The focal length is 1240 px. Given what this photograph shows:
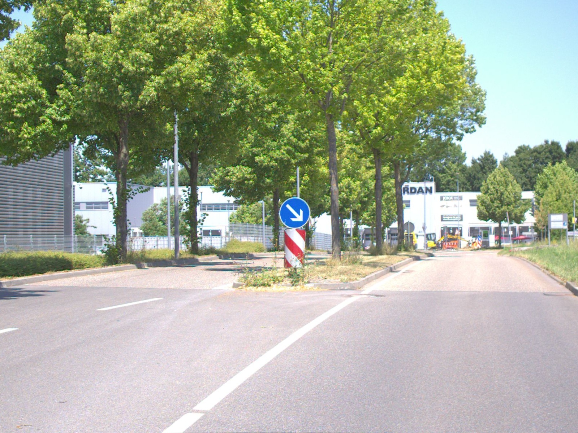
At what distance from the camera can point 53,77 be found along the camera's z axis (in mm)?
33998

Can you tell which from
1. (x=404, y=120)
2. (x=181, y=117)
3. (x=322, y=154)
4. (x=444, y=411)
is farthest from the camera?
(x=322, y=154)

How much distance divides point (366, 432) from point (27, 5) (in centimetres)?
1225

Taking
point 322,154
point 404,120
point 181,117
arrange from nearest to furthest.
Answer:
point 181,117 → point 404,120 → point 322,154

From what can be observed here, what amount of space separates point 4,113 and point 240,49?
7.37 meters

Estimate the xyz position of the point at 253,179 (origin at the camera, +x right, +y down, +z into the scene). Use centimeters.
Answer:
(-175, -177, 6015)

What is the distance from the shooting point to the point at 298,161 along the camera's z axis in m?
59.0

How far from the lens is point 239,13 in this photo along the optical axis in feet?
96.2

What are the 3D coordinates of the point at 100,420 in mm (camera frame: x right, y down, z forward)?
(-1272, 1366, 8336)

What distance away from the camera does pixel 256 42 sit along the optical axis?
30041 mm

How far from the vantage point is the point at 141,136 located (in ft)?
120

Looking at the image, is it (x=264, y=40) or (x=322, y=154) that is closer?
(x=264, y=40)

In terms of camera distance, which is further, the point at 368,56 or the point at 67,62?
the point at 67,62

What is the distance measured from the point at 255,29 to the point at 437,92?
13.3 m

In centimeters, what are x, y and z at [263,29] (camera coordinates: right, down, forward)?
(-60, -443, 2948)

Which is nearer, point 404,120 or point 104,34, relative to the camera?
point 104,34

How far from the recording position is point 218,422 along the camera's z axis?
8.38m

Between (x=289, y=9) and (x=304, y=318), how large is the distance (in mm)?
13859

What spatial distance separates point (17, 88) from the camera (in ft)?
105

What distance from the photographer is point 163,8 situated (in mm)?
31696

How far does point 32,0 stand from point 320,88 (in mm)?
11726

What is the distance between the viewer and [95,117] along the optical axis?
32113 millimetres

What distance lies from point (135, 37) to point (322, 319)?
16180 mm
